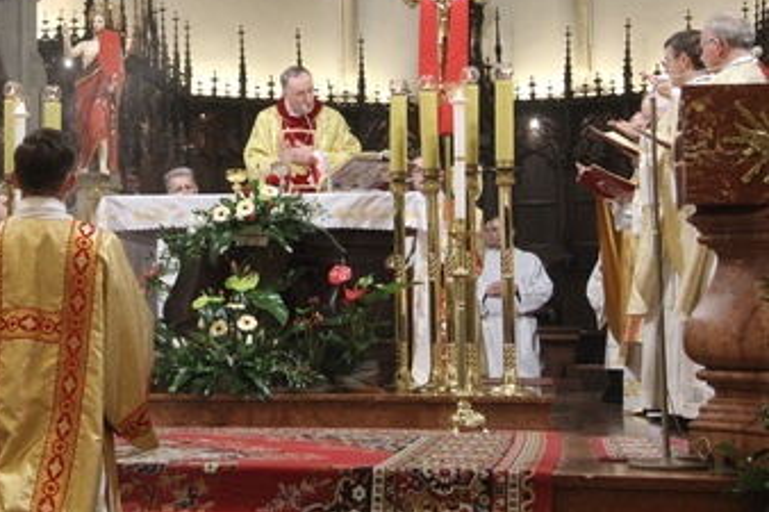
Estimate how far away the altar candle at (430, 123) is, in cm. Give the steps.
Edges: (428, 84), (430, 170)
Actual span ≈ 37.9 cm
Span in pixels = √((430 - 428)² + (170 - 84)²) = 86 px
Focal length ≈ 2020 px
Depth = focal length · actual span / span in pixels = 2020 · 37.9 / 86 = 890.2 cm
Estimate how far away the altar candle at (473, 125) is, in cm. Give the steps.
Edges: (474, 78), (474, 170)
Actual span ≈ 40.2 cm
Span in pixels = 170 - 78 = 92 px
Depth = focal length · actual span / span in pixels = 2020 · 40.2 / 92 = 882.7 cm
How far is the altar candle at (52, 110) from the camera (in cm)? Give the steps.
Edges: (52, 84), (52, 129)
Actual span ≈ 19.9 cm
Span in pixels = 129 - 84 = 45 px
Depth = focal length · actual span / span in pixels = 2020 · 19.9 / 45 = 893.3 cm
